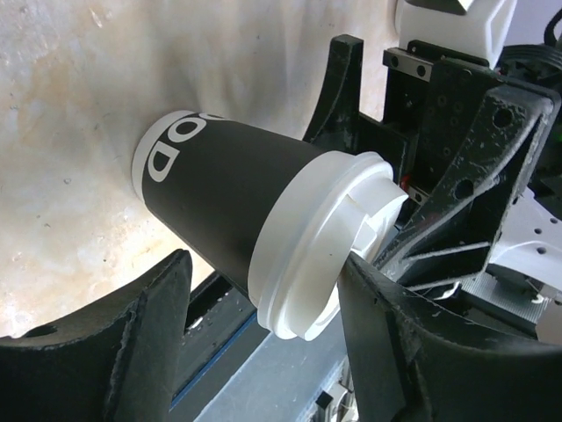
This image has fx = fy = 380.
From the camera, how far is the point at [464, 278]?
20.9 cm

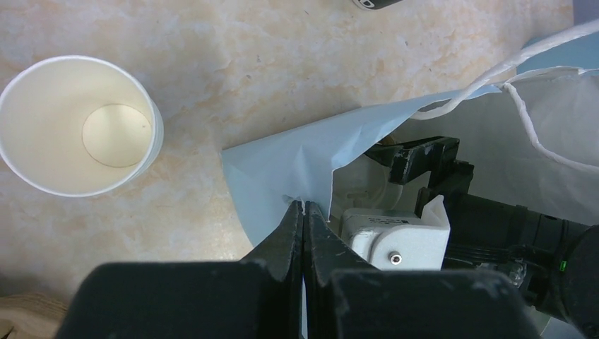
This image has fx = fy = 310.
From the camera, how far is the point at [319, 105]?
41.1 cm

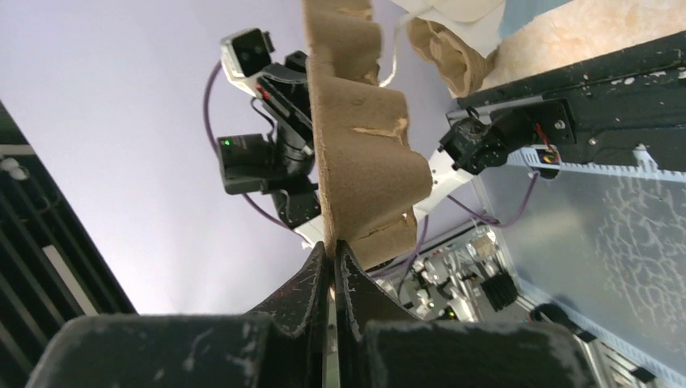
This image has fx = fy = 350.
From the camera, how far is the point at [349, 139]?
15.5 cm

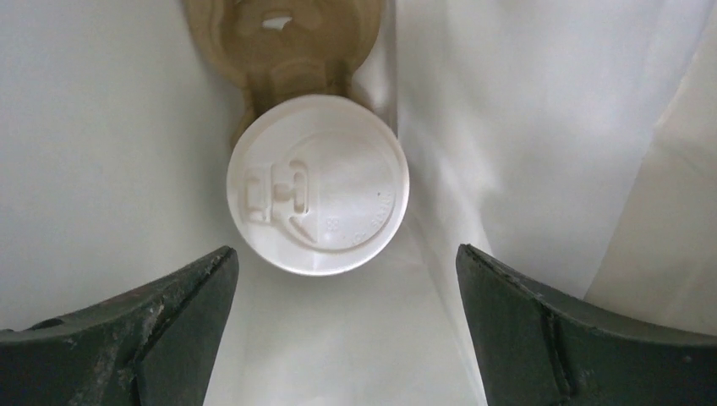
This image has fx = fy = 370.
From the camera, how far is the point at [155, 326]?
8.8 cm

